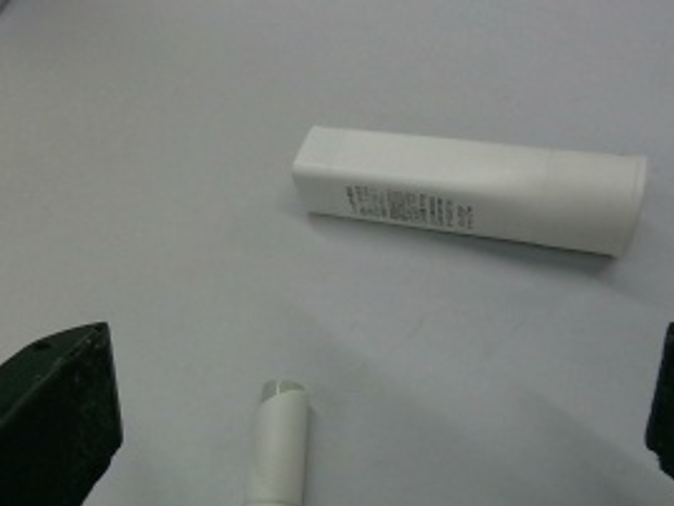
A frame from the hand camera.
With col = 1 - int(2 * x / width), which index would the short white tube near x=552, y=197 get, column 1 or column 0?
(A) column 0
(B) column 1
Answer:
(A)
Which vertical edge of the frame is the closest one to the short white tube, right or left?
(A) left
(B) right
Answer:
(B)
